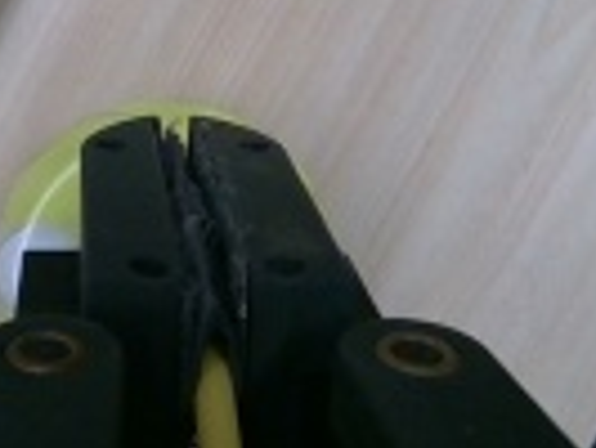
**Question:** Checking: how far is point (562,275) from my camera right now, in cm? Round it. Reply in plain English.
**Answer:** Seen from the camera, point (562,275) lies at a depth of 30 cm.

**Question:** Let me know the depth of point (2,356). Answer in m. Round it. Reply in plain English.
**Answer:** The estimated depth of point (2,356) from the camera is 0.07 m.

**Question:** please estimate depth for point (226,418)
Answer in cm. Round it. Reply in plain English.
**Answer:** The distance between the lens and point (226,418) is 9 cm.

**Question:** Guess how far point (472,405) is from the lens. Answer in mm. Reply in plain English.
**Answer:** From where the picture was taken, point (472,405) is about 72 mm away.

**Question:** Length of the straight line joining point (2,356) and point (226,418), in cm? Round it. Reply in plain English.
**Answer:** The direct distance between point (2,356) and point (226,418) works out to 2 cm.

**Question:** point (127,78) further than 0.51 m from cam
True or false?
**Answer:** false

